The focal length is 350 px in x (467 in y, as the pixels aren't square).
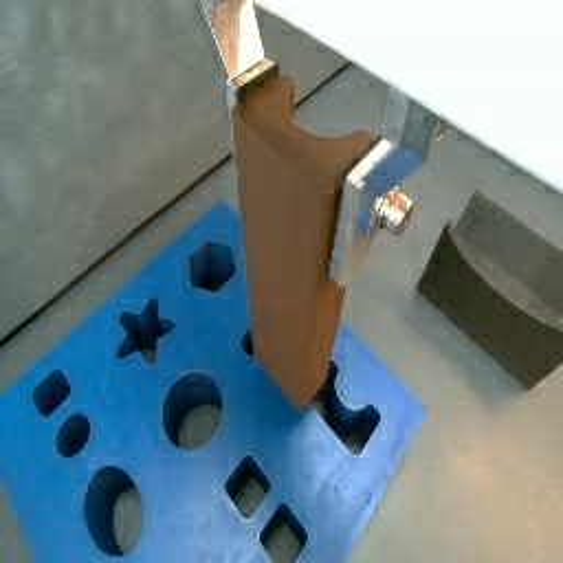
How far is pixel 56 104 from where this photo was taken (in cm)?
33.0

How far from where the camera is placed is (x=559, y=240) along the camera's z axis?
1.270ft

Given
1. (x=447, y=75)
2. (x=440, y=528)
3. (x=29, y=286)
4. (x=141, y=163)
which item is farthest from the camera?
(x=141, y=163)

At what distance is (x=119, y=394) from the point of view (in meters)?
0.250

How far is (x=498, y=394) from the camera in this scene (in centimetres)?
30.7

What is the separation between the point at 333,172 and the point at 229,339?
6.88 inches

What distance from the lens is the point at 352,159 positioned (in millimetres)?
119

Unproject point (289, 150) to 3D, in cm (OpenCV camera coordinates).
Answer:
(0.5, -3.5, 12.2)

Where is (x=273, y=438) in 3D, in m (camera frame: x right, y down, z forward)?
(-0.001, 0.080, 0.238)

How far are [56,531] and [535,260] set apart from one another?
0.441 meters

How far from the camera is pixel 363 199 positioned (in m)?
0.113

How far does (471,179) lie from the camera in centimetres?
43.1

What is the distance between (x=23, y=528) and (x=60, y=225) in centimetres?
20.9

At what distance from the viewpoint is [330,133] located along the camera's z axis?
0.463m

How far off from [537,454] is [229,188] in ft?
1.178

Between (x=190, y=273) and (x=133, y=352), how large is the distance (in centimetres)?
7.2

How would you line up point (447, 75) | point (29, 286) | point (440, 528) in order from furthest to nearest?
1. point (29, 286)
2. point (440, 528)
3. point (447, 75)

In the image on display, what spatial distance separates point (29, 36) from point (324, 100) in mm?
349

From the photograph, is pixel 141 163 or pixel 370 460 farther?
pixel 141 163

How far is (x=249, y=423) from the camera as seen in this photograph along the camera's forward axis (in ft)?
0.794

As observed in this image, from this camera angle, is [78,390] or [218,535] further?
[78,390]

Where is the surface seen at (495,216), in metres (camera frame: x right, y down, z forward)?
(0.233, -0.053, 0.359)

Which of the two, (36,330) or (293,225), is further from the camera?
(36,330)
